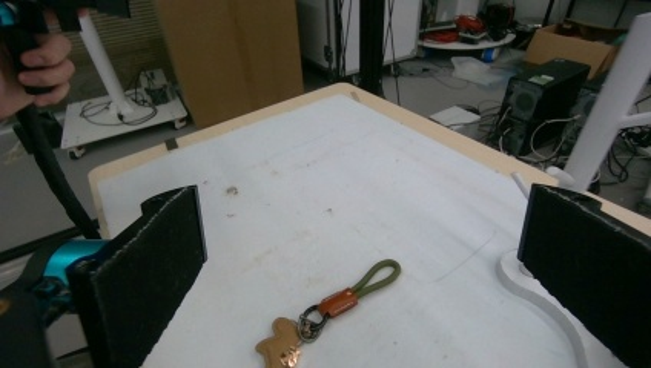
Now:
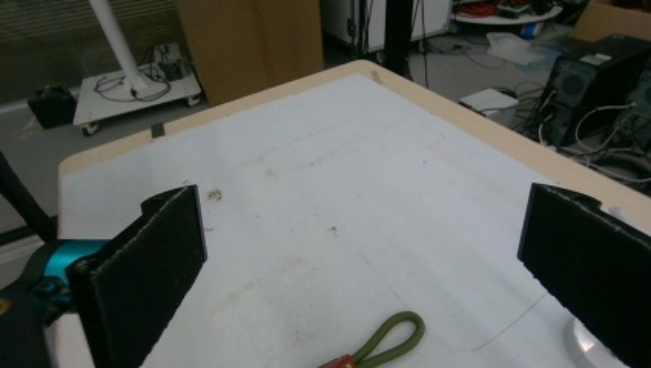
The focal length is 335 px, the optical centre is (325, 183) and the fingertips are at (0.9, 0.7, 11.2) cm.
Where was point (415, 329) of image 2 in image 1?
[394, 270]
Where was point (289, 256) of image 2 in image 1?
[297, 230]
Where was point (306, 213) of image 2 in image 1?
[307, 200]
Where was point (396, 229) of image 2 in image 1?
[378, 208]
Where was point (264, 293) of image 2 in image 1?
[281, 256]
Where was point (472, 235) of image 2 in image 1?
[434, 209]
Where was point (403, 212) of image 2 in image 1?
[382, 196]
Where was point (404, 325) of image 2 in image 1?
[386, 268]
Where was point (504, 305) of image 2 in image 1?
[456, 253]
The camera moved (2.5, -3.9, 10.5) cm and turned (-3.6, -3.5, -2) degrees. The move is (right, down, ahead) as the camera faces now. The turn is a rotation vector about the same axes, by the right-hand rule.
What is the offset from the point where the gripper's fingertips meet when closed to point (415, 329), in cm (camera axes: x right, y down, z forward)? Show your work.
Same point in image 1: (394, 270)
Lens distortion: small
Corrected for the turn = (394, 270) rotated by (3.6, 3.5, 2) degrees = (412, 252)
Disparity in y = 252 - 329 = -77 px
Pixels from centre = 252 - 183 = 69 px
Depth = (focal length * move down - pixels from centre * move ahead) / disparity = (335 * (-3.9) - 69 * 10.5) / (-77) = (-1306.5 - 724.5) / (-77) = -2031 / (-77) = 26.4 cm
Right of the camera = (x - centre x) * depth / focal length = (415 - 325) * 26.4 / 335 = 7.1 cm
Down from the camera = (y - centre y) * depth / focal length = (329 - 183) * 26.4 / 335 = 11.5 cm
Offset = (right, down, depth) - fingertips = (7.1, 11.5, 26.4) - (0.9, 0.7, 11.2) = (6.2, 10.8, 15.2) cm
Would the fingertips close on that exact spot? no
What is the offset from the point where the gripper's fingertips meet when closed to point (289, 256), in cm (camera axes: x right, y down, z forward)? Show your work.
Same point in image 1: (297, 230)
Lens distortion: small
Corrected for the turn = (297, 230) rotated by (3.6, 3.5, 2) degrees = (316, 208)
Disparity in y = 208 - 256 = -48 px
Pixels from centre = 208 - 183 = 25 px
Depth = (focal length * move down - pixels from centre * move ahead) / disparity = (335 * (-3.9) - 25 * 10.5) / (-48) = (-1306.5 - 262.5) / (-48) = -1569 / (-48) = 32.7 cm
Right of the camera = (x - centre x) * depth / focal length = (289 - 325) * 32.7 / 335 = -3.5 cm
Down from the camera = (y - centre y) * depth / focal length = (256 - 183) * 32.7 / 335 = 7.1 cm
Offset = (right, down, depth) - fingertips = (-3.5, 7.1, 32.7) - (0.9, 0.7, 11.2) = (-4.4, 6.4, 21.5) cm
Would the fingertips close on that exact spot? no
